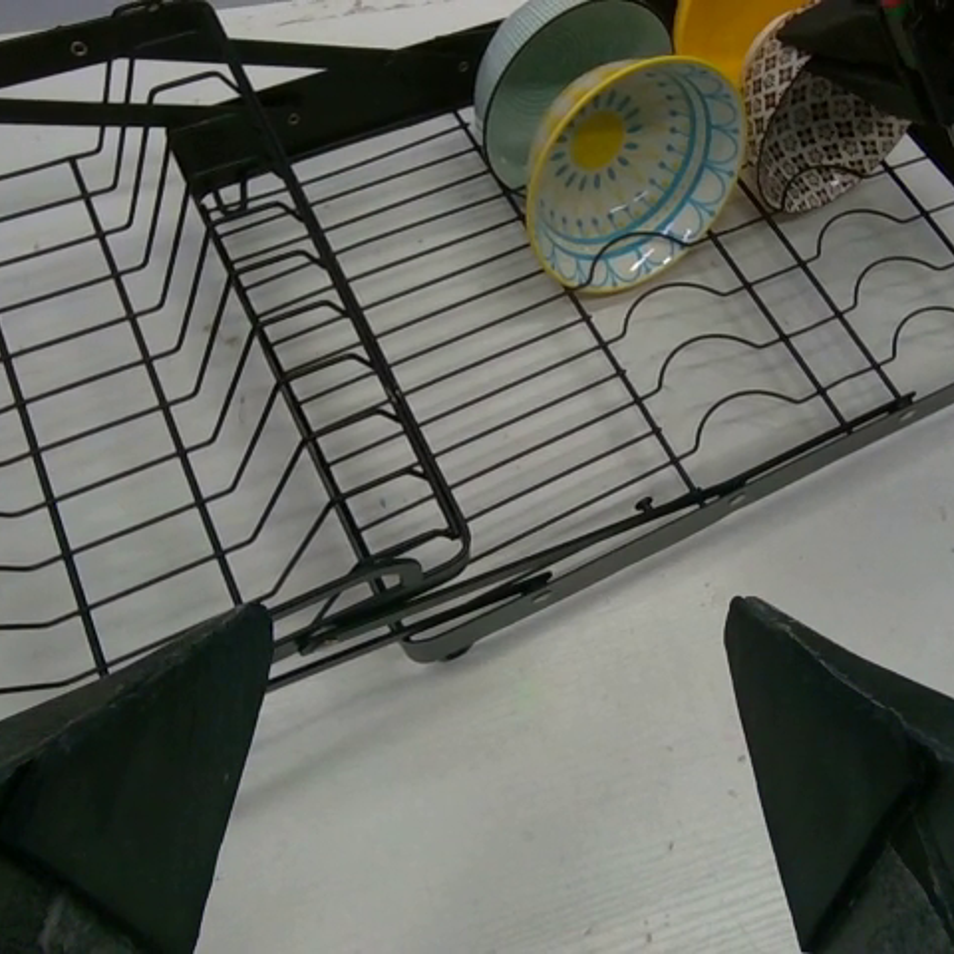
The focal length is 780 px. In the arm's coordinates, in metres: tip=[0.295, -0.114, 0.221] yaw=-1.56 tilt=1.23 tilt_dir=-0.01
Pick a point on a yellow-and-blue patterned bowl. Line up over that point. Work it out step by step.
Yellow-and-blue patterned bowl: pixel (635, 144)
Spot straight below the gripper: (483, 716)
Offset right in the image ~ 0.069 m
Offset up in the image ~ 0.280 m
Image right, in the arm's axes = (cos(yaw), sin(yaw)) = (cos(-1.56), sin(-1.56)) = (0.011, -1.000)
Image up, in the arm's axes = (-sin(yaw), cos(yaw)) = (1.000, 0.011)
Move = offset right * image right + offset up * image up = 0.069 * (0.011, -1.000) + 0.280 * (1.000, 0.011) = (0.281, -0.066) m
Target = tip + move = (0.295, -0.114) + (0.281, -0.066) = (0.576, -0.180) m
Length of the move = sqrt(0.281**2 + (-0.066)**2) = 0.289 m
Lined up already (within 0.02 m)? 0.289 >= 0.02, so no
